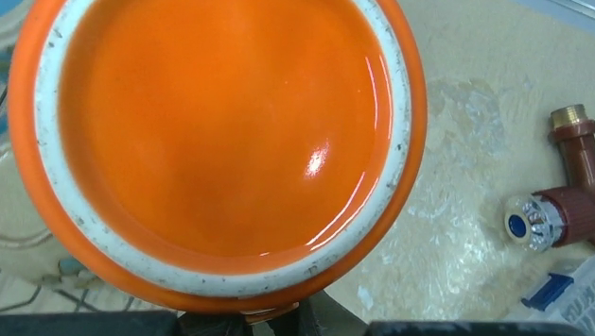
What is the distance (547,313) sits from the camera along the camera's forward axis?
0.244m

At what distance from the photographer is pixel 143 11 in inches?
3.47

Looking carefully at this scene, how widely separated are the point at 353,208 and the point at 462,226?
0.742 feet

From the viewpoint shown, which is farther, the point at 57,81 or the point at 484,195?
the point at 484,195

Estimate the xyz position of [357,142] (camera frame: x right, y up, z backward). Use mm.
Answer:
(14, 6, -96)

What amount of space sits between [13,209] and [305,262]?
0.630 ft

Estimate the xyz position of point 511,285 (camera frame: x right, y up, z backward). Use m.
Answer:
(0.146, -0.081, -0.286)

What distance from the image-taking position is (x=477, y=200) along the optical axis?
0.295 m

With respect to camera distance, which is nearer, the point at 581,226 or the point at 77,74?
the point at 77,74

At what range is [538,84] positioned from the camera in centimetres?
30.9

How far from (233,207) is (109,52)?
0.143 feet

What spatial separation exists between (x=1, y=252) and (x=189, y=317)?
177 millimetres

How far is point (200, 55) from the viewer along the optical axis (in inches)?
3.68

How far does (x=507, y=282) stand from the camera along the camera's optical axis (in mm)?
286

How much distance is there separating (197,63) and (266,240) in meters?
0.043

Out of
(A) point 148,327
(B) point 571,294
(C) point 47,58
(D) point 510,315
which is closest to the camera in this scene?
(A) point 148,327

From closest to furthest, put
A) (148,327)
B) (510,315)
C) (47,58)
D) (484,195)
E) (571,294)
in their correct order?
1. (148,327)
2. (47,58)
3. (571,294)
4. (510,315)
5. (484,195)

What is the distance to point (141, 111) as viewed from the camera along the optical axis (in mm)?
92

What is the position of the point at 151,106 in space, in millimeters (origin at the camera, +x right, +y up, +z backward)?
(-33, 14, -92)

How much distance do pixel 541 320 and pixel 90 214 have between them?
0.847ft

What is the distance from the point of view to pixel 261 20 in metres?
0.094

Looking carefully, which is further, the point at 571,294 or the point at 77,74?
the point at 571,294

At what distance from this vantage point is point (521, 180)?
29.7cm
